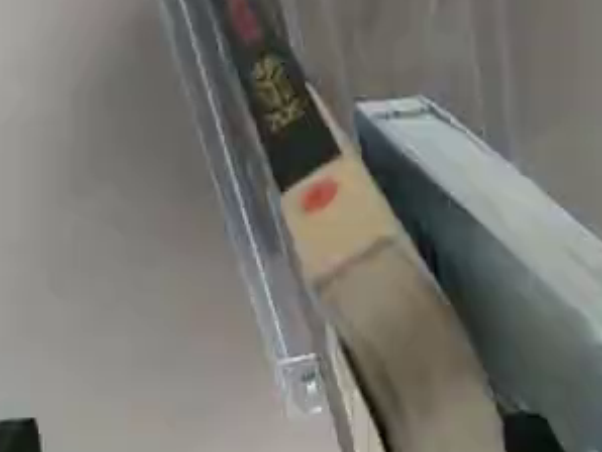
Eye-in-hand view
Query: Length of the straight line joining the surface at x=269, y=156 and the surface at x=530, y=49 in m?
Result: Roughly 0.174 meters
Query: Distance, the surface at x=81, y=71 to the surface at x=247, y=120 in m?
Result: Roughly 0.066 meters
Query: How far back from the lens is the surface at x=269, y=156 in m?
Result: Roughly 0.160 meters
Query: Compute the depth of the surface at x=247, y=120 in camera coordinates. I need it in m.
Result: Roughly 0.311 meters
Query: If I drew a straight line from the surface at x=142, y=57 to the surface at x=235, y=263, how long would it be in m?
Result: Roughly 0.104 meters
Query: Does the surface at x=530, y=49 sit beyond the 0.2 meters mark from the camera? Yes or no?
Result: Yes
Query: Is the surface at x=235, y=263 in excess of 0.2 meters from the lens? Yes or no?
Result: Yes
